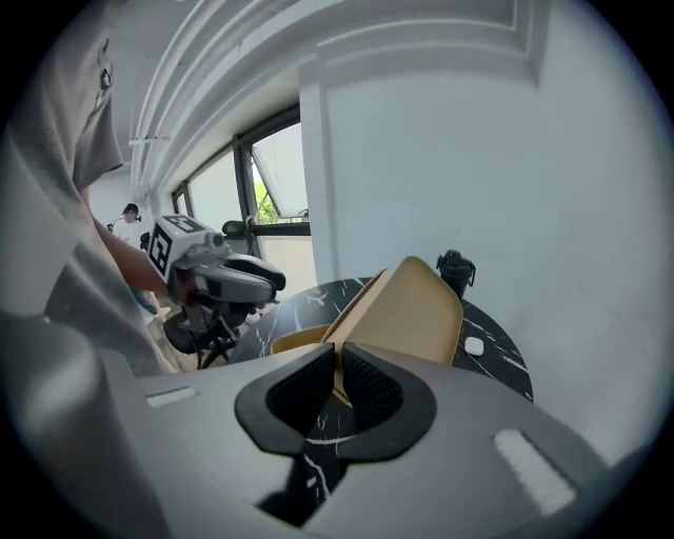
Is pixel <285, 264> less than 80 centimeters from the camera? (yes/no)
No
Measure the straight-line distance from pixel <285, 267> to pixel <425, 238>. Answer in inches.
49 inches
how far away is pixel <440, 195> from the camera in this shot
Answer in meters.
0.51 meters
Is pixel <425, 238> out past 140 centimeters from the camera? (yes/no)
No
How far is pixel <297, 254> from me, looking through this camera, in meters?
1.36 meters
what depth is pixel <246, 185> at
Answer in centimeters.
129 centimeters
